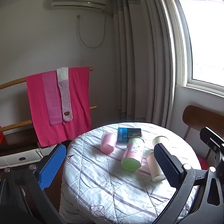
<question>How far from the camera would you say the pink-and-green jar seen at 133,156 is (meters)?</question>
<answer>~0.307 m</answer>
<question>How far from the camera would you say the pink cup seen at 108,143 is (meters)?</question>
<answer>~0.399 m</answer>
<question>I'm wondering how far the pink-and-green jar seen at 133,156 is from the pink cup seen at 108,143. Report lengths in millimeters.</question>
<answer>~122 mm</answer>
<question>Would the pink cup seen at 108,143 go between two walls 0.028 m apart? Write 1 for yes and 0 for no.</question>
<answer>0</answer>
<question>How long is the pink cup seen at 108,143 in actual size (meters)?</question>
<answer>~0.091 m</answer>
